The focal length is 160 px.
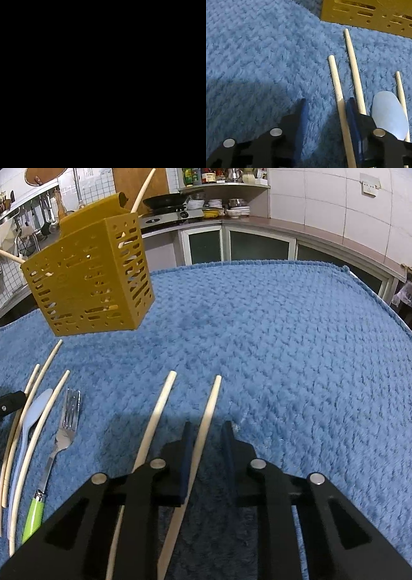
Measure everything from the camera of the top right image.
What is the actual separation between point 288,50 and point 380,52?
0.103 meters

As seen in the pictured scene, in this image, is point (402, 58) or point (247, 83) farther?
point (402, 58)

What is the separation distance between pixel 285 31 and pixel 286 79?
6.4 cm

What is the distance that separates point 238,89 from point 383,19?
0.180 m

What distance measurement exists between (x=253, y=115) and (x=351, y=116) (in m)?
0.078

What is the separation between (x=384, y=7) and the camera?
0.502 feet

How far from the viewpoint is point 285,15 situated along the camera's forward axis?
0.187 meters

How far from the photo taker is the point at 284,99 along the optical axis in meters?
0.132

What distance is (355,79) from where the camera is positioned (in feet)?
0.464

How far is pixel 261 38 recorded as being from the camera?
0.543ft

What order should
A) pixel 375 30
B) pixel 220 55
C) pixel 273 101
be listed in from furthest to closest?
pixel 375 30, pixel 220 55, pixel 273 101

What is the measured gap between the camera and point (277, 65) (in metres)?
0.149

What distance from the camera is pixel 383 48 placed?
0.553 ft

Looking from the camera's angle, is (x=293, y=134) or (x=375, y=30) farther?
(x=375, y=30)

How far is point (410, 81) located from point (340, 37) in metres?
0.094

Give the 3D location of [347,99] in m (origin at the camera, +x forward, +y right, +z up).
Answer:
(0.134, 0.033, -0.014)

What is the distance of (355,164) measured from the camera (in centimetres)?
10.5

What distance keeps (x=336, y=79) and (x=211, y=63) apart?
0.132 metres

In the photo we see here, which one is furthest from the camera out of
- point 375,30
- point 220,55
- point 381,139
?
point 375,30

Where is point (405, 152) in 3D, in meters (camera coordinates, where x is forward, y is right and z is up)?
(0.061, 0.045, -0.035)

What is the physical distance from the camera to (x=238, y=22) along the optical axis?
0.178m

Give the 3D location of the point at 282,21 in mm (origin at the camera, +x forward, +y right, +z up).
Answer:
(180, -34, 74)

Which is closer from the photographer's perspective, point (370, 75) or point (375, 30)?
point (370, 75)
